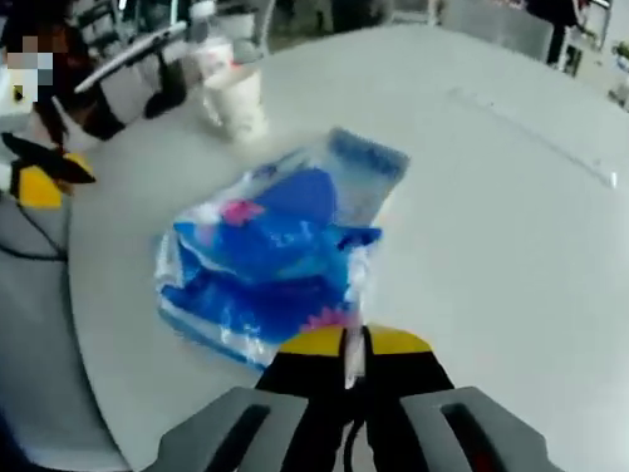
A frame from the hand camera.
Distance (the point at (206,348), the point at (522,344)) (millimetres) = 212
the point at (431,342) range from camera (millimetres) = 144
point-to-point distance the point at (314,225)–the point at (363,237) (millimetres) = 31
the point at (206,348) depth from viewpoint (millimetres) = 162
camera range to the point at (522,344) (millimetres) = 126
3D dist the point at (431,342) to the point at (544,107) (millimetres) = 459
